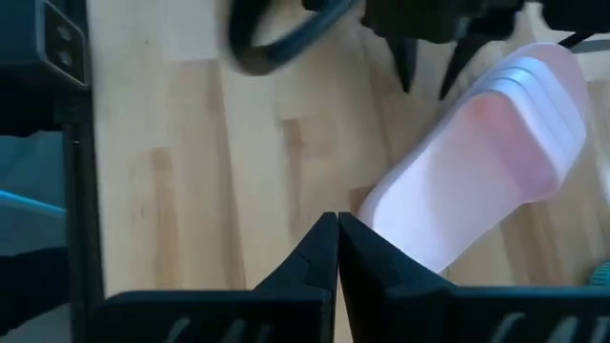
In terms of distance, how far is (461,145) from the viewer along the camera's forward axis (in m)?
0.241

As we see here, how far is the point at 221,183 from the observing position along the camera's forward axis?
0.234 metres

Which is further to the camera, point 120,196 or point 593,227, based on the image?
point 593,227

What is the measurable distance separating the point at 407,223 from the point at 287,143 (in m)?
0.111

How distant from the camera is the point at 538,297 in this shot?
0.114 ft

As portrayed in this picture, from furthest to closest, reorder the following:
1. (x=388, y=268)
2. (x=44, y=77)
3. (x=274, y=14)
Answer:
(x=274, y=14) → (x=44, y=77) → (x=388, y=268)

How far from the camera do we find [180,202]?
227 millimetres

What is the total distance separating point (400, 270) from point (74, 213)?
237mm

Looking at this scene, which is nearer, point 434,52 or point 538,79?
point 538,79

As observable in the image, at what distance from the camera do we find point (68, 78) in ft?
0.679

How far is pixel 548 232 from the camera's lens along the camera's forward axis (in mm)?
272

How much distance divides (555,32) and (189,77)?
0.355 metres

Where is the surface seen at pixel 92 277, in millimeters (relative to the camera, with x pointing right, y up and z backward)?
(-148, -72, -211)

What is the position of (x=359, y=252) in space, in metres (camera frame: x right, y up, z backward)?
(0.013, -0.019, -0.075)

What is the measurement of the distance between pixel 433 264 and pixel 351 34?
0.670 feet

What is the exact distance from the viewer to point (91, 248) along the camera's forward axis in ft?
0.699

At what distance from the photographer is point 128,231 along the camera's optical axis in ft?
0.718

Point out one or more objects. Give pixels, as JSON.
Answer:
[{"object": "dark cable", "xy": [290, 49]}]
